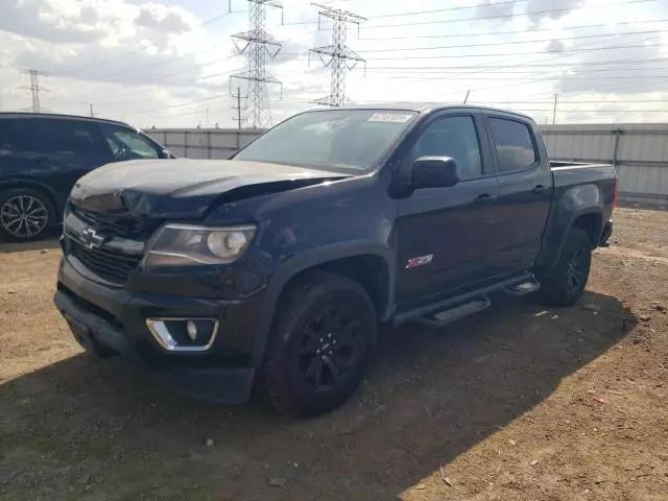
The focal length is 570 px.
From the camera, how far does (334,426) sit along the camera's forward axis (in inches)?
130

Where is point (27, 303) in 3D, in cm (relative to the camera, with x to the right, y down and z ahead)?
(-276, 48, 517)

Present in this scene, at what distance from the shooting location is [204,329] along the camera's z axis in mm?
2844

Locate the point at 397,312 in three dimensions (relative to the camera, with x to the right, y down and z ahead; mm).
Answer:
(421, 415, 3826)

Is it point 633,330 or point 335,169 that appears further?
point 633,330

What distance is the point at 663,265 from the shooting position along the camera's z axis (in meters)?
7.73

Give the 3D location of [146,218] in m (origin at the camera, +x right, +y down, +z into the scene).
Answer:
(-0.94, -0.16, 2.88)

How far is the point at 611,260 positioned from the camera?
26.5 feet

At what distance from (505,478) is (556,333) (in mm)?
2414

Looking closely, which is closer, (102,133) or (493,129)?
(493,129)

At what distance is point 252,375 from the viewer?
2.95 metres

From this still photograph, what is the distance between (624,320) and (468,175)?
2.43m

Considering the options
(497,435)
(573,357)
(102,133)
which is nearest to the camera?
(497,435)

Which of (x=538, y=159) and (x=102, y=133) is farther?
(x=102, y=133)

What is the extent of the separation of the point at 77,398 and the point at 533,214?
3.77 m

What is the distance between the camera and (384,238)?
3.46m

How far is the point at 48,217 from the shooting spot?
802 centimetres

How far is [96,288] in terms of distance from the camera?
3.05 meters

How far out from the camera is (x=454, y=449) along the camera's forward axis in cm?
316

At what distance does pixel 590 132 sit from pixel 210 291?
1797cm

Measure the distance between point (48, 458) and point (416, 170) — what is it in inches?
100

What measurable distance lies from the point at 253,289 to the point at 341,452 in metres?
1.01

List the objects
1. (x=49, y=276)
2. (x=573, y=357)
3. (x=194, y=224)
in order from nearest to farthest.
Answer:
(x=194, y=224)
(x=573, y=357)
(x=49, y=276)
